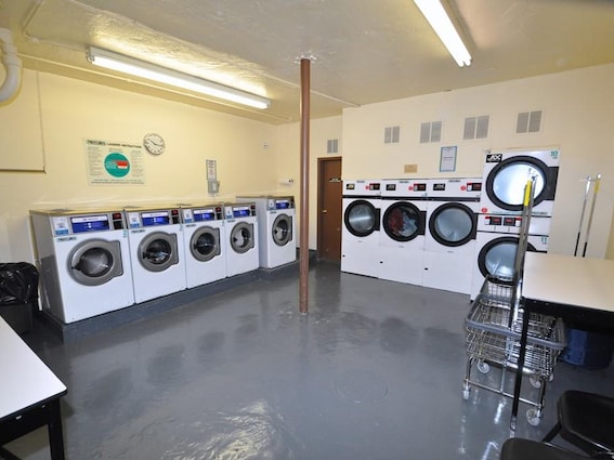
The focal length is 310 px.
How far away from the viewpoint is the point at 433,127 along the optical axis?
454 centimetres

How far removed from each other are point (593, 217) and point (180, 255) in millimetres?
4951

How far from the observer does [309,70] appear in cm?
332

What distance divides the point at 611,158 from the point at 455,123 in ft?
5.64

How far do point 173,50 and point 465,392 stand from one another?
396 cm

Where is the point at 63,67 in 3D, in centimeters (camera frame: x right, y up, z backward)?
(-272, 181, -338)

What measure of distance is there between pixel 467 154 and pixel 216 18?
11.7ft

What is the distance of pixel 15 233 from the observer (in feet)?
11.2

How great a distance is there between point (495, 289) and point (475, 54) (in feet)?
7.73

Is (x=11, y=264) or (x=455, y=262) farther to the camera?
(x=455, y=262)

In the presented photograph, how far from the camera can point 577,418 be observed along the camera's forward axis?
1.42 metres

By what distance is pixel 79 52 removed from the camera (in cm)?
304

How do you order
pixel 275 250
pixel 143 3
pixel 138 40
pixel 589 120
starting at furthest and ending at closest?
1. pixel 275 250
2. pixel 589 120
3. pixel 138 40
4. pixel 143 3

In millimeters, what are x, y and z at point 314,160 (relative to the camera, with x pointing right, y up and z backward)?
(143, 1365, -6050)

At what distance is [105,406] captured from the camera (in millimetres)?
2137

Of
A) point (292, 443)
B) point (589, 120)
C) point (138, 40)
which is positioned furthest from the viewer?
point (589, 120)

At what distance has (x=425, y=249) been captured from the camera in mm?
4577

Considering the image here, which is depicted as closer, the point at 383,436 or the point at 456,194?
the point at 383,436

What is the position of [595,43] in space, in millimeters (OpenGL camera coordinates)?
(2677, 1734, -2905)

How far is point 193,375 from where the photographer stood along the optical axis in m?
2.49

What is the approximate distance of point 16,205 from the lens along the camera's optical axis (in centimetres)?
341

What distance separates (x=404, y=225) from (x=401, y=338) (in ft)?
6.93

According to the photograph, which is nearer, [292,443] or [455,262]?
[292,443]
